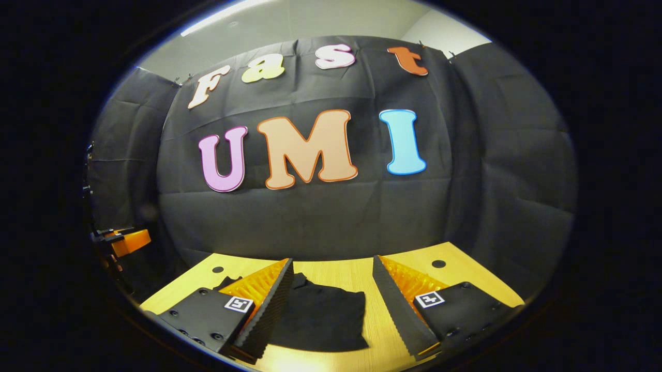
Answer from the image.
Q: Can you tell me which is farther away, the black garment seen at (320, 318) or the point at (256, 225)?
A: point at (256, 225)
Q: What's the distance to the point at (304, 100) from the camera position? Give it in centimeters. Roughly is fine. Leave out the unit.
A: 55
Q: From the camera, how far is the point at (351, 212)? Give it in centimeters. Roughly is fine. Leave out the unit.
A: 60
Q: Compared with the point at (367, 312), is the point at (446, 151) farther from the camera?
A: Yep.
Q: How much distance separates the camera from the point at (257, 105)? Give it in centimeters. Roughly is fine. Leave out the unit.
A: 56
